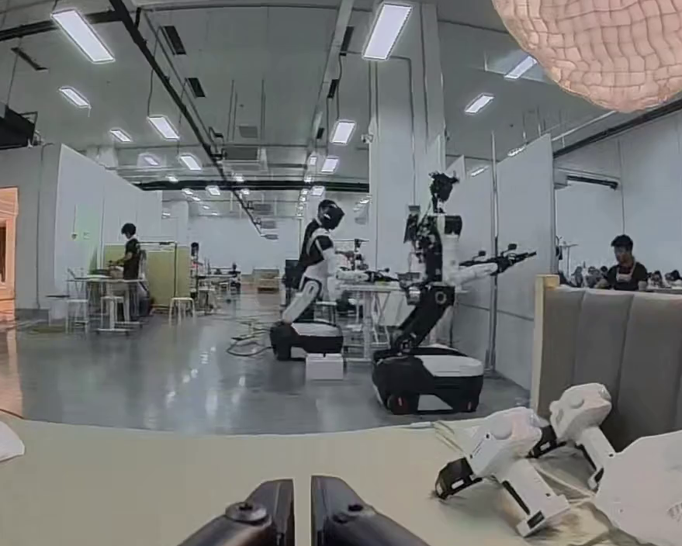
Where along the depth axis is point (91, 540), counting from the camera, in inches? About 19.4 inches.
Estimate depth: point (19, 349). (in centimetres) About 396.0 centimetres.
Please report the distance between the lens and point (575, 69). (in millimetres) About 1160 millimetres.
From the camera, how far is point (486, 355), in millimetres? About 3612 millimetres.
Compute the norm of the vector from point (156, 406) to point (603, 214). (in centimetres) About 866.9 centimetres.
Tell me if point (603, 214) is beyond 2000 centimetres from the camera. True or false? False.
